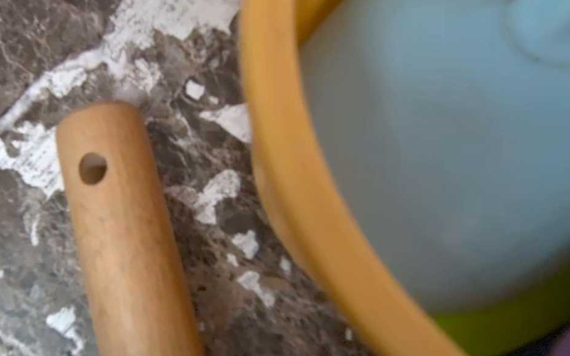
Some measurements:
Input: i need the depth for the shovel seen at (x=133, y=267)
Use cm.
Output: Maybe 8.4 cm.
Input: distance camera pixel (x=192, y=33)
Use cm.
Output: About 11.8 cm from the camera.
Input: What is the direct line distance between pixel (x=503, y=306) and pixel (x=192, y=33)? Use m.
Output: Roughly 0.098 m in a straight line.
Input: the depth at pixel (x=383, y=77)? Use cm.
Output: Depth: 9.6 cm.
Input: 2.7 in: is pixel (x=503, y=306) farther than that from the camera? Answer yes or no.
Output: Yes.
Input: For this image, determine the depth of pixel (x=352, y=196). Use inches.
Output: Roughly 3.9 in from the viewpoint.
